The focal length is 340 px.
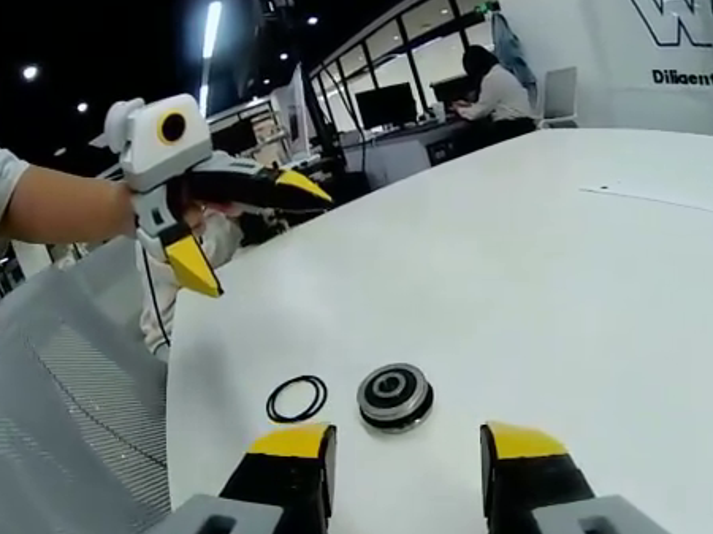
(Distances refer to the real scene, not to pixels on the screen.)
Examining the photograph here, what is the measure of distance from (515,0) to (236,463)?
2867 millimetres

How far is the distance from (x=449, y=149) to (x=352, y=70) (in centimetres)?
332.2

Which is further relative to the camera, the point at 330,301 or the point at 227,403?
the point at 330,301

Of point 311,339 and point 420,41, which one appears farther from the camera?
point 420,41

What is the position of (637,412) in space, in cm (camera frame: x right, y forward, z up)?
(14.2, 11.5, -7.7)

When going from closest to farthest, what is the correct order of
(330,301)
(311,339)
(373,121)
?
1. (311,339)
2. (330,301)
3. (373,121)

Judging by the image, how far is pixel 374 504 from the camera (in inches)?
5.40

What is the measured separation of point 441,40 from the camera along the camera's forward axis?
3.24m

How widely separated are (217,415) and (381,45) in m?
4.86

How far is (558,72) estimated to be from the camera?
65.95 inches

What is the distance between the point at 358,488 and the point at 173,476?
14.9 centimetres

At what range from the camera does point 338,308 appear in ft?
1.09

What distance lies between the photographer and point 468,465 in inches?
5.49

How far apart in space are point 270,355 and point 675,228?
429 mm

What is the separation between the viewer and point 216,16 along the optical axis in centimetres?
221.3

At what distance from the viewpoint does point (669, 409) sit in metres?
0.10

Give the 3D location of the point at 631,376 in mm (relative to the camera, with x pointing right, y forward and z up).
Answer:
(154, 136, -63)

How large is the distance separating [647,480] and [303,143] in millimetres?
883

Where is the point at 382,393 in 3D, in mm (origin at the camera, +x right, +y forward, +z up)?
(14, 183, -73)

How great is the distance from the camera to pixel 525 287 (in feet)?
0.83

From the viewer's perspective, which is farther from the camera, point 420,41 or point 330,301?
point 420,41

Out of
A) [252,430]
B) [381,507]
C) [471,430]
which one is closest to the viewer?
[381,507]

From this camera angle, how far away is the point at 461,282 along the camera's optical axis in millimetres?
295
